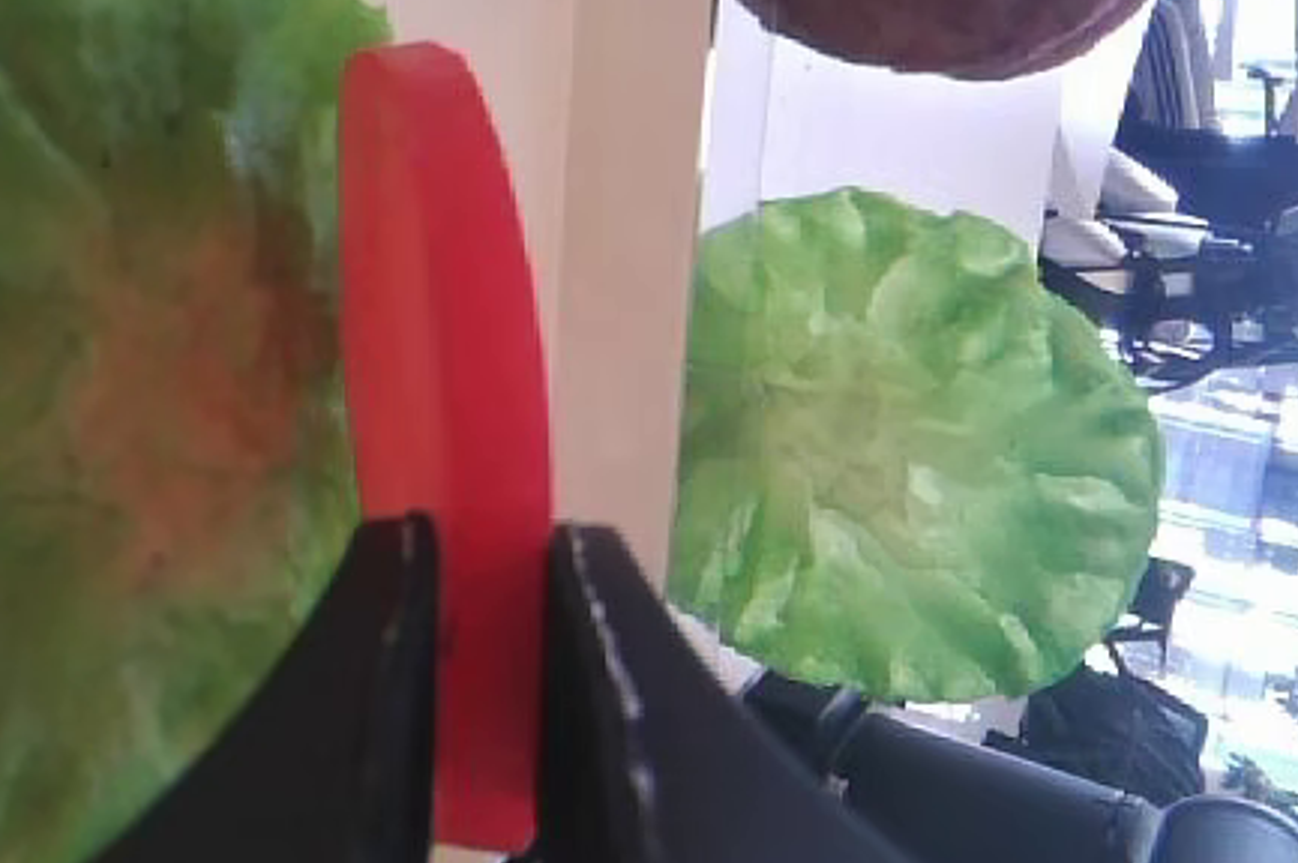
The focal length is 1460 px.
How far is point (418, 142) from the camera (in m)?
0.120
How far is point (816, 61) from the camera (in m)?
0.402
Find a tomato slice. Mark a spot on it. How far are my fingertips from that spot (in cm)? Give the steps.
Where the fingertips would meet: pixel (493, 585), depth ≈ 12.1 cm
Tomato slice: pixel (448, 388), depth ≈ 11.1 cm
Ahead = object depth - fingertip depth = 11.1 - 12.1 = -1.0 cm
Right of the fingertips ≈ -0.3 cm
Down from the fingertips ≈ -1.7 cm
Straight-line distance = √(ahead² + right² + down²) = √((-1.0)² + (-0.3)² + (-1.7)²) = 2.0 cm
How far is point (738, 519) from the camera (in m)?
0.340
